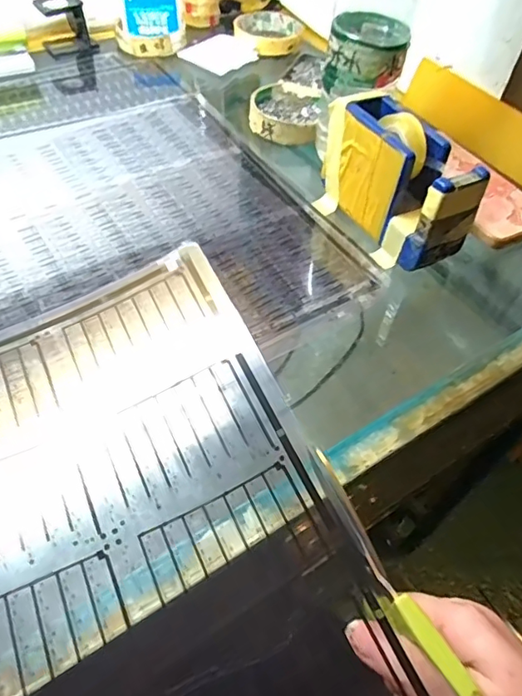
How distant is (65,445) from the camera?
0.961ft

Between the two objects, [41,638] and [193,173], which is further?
[193,173]

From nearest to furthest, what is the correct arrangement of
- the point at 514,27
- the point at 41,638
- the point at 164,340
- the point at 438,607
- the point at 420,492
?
the point at 41,638 → the point at 438,607 → the point at 164,340 → the point at 514,27 → the point at 420,492

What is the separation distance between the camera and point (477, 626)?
24.4 centimetres

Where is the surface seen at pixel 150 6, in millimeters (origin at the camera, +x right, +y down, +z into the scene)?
(-130, -401, 619)

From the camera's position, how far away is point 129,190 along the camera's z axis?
0.452 meters

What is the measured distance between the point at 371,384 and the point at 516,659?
12.49 inches

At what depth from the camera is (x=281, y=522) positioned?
0.879ft

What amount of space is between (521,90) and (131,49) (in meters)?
0.442

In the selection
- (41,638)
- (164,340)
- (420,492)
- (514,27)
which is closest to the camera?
(41,638)

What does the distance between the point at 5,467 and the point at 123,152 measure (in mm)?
322

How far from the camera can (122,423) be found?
300mm

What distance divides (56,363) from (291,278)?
0.179 m

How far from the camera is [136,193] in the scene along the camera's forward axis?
45.1 centimetres

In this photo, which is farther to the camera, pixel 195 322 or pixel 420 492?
pixel 420 492

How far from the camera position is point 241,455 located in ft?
0.931

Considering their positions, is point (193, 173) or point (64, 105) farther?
point (64, 105)

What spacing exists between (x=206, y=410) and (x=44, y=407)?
0.097 meters

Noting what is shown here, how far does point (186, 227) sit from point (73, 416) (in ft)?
0.629

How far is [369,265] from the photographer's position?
410 millimetres

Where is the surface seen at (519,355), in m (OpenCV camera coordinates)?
(0.182, 0.006, 0.365)

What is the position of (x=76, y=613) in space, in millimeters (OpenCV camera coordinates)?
(-87, 125, 243)

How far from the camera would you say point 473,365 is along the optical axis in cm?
35.8
